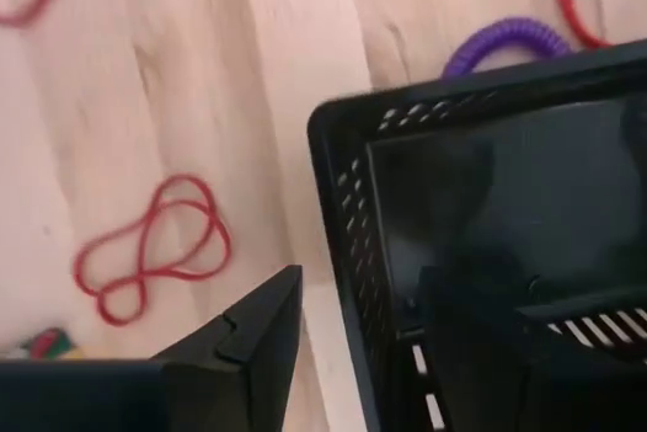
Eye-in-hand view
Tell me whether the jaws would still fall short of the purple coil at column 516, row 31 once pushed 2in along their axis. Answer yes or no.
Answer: Yes.
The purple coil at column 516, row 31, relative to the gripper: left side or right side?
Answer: Right.
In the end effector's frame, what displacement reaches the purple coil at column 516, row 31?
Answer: Right: 2.4in, up: 2.7in, forward: 2.8in.
